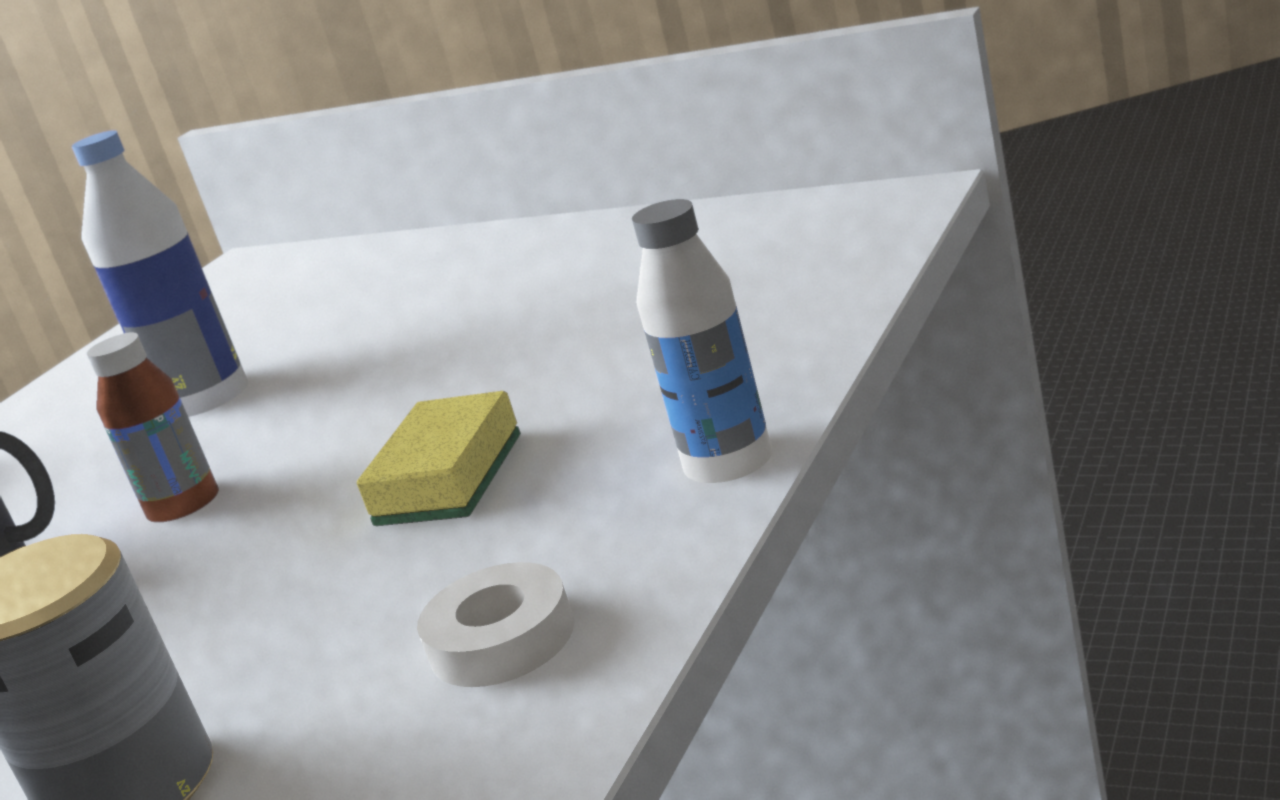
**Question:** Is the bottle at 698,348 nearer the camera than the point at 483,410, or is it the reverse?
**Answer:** The bottle at 698,348

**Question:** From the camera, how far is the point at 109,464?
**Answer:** About 39.0 inches

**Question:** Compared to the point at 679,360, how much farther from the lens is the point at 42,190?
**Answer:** About 106.2 inches

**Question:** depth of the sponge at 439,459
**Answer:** About 31.3 inches

